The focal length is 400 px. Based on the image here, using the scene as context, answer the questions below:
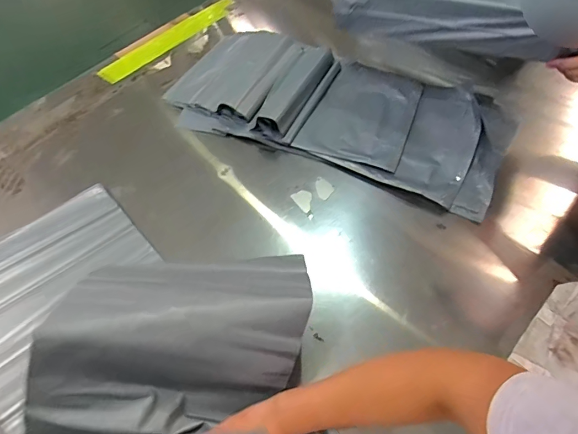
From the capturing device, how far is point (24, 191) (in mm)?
877

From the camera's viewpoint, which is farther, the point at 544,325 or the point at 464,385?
the point at 544,325

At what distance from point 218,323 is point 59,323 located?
18.6 centimetres

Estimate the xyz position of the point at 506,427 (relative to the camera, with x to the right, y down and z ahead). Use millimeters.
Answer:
(167, 161, 311)

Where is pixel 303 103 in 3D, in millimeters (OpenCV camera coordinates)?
(35, -284, 1014)

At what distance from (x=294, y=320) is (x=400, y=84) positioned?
75.3 cm

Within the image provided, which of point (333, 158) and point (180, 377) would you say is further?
point (333, 158)

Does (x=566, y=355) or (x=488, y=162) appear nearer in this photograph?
(x=566, y=355)

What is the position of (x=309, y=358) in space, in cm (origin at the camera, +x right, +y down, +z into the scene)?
(3.5, 23.9, 68.3)

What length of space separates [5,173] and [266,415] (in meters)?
0.794

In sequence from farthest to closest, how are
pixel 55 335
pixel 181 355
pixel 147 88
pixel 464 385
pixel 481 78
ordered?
pixel 481 78
pixel 147 88
pixel 181 355
pixel 55 335
pixel 464 385

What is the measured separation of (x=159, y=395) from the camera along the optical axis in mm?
547

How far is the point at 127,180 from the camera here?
2.959 feet

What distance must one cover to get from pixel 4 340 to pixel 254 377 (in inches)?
17.80

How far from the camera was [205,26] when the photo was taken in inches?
48.82

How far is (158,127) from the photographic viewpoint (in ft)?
3.219

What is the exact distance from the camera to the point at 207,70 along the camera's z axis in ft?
3.578

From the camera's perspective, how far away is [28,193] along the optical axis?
2.874ft

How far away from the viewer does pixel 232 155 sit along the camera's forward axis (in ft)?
3.110

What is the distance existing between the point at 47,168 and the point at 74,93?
26.0 cm

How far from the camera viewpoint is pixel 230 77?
1074 millimetres

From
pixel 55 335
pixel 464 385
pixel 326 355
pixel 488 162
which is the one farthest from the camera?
pixel 488 162

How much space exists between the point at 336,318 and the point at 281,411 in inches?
8.99
